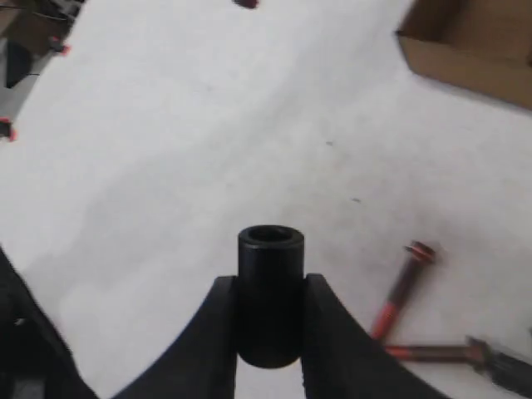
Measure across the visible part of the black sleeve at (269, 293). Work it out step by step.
Actual size ~ 3.9 cm
Edges: (269, 225), (269, 368)
Size in the image = 368 - 225 = 143 px
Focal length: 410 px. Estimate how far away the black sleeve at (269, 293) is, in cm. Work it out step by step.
Distance = focal length * actual size / size in the image = 410 * 3.9 / 143 = 11.2 cm
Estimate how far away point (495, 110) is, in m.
0.293
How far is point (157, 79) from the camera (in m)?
0.492
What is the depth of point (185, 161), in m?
0.424
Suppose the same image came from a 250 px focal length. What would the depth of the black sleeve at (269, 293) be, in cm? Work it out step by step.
Distance = focal length * actual size / size in the image = 250 * 3.9 / 143 = 6.8 cm
